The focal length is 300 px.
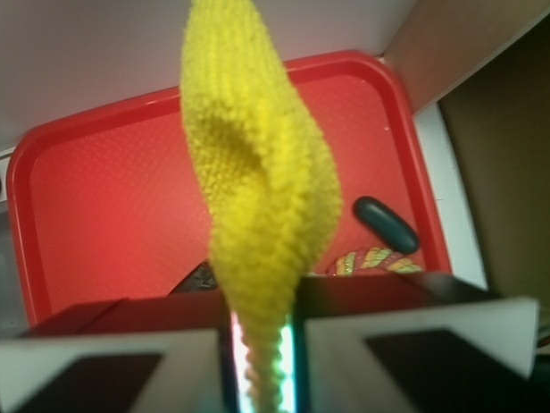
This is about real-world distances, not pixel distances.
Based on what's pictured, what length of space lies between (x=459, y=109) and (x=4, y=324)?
21.58 inches

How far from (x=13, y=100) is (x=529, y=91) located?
17.14 inches

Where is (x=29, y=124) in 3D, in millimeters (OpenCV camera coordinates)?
(-252, -85, 276)

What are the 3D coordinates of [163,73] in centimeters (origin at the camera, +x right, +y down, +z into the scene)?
(-10.4, -12.5, 27.0)

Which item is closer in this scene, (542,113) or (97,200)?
(542,113)

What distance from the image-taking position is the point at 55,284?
28.3 cm

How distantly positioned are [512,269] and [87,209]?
0.43 m

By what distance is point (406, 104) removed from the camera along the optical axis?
0.29 meters

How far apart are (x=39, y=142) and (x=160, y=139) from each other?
0.13 meters

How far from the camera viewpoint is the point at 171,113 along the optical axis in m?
0.30

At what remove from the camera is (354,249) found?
29.3cm

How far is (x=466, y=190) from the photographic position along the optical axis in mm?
318

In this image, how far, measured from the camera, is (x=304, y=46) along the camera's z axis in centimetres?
28.1

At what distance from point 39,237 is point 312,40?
34.0 cm

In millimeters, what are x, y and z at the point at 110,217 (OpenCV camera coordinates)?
(-168, 11, 289)

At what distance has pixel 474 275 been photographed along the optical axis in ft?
1.03

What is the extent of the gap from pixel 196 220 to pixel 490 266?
1.033ft

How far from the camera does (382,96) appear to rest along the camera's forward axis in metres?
0.31

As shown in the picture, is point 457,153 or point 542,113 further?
point 457,153

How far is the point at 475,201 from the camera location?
30.9cm
